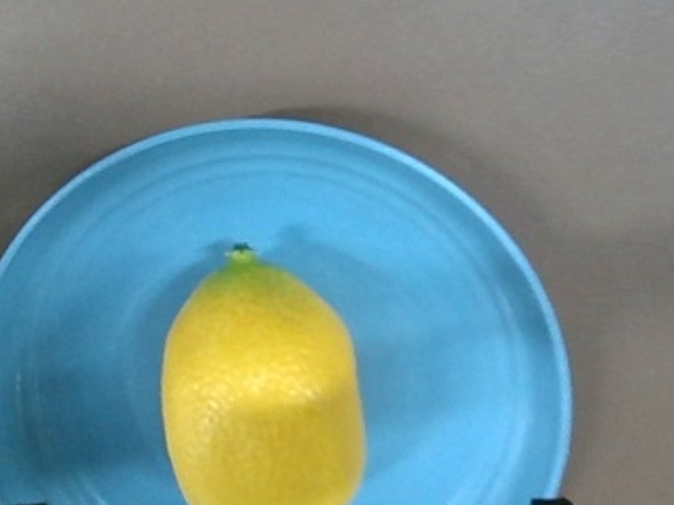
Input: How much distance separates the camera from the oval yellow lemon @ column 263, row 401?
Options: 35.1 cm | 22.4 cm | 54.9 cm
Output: 22.4 cm
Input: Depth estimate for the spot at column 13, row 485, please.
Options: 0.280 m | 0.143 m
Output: 0.280 m
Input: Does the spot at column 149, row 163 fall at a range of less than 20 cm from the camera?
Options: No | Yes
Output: No
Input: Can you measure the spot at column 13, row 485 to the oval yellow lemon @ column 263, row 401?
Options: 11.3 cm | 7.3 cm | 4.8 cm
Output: 11.3 cm
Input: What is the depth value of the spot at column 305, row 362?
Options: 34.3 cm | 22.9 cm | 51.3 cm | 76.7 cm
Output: 22.9 cm
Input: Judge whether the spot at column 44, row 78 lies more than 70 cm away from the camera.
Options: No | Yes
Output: No
